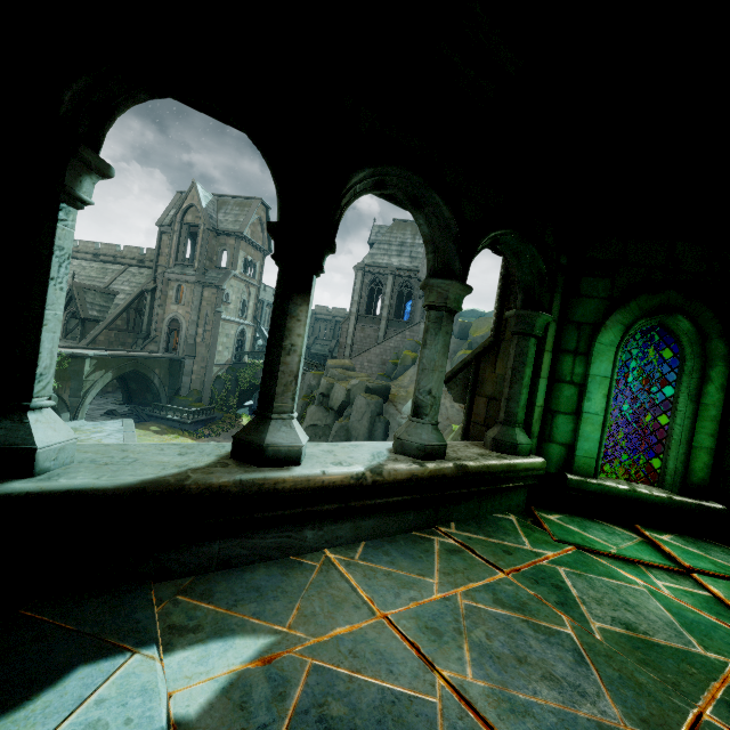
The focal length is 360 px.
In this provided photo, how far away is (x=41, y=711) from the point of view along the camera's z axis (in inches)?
49.1

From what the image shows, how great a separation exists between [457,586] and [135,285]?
45.3 metres

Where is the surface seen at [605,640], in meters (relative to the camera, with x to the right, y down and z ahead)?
(1.40, 1.60, 2.12)

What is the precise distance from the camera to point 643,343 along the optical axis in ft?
37.6

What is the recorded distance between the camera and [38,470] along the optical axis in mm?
1671

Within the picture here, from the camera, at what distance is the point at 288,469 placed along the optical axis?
2301 mm

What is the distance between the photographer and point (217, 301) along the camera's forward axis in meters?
35.1

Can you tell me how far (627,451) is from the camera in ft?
36.0

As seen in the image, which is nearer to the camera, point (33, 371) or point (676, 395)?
point (33, 371)

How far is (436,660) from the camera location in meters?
1.74

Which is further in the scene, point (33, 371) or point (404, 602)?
point (404, 602)

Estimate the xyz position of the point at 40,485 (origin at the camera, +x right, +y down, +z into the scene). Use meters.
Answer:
(-1.42, 0.53, 1.60)

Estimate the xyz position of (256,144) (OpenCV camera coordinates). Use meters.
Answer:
(-0.67, -1.35, 2.24)

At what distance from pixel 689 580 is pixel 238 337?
132 ft

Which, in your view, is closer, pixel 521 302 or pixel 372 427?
pixel 521 302

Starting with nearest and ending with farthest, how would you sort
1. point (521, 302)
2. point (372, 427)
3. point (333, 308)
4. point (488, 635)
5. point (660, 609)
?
1. point (488, 635)
2. point (660, 609)
3. point (521, 302)
4. point (372, 427)
5. point (333, 308)

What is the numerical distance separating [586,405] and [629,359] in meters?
13.0

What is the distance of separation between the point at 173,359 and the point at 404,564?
35.5m

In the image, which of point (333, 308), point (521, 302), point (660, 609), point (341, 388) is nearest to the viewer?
point (660, 609)

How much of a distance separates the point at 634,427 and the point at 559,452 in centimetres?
912

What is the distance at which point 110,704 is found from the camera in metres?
1.30

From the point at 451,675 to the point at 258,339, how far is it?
153ft

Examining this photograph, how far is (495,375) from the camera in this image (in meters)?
4.33
